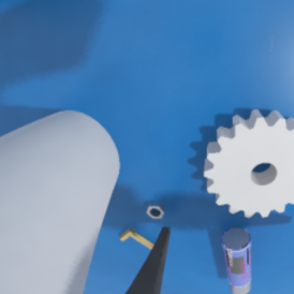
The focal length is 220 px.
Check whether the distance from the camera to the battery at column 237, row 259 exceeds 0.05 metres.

Yep.

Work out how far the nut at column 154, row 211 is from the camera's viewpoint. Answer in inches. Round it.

Approximately 5 inches.

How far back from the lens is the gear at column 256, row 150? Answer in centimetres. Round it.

Roughly 9 centimetres.

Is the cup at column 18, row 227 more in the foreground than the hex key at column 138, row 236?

Yep.

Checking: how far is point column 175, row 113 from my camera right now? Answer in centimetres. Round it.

I'd estimate 10 centimetres.

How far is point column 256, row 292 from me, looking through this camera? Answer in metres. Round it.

I'd estimate 0.16 metres.

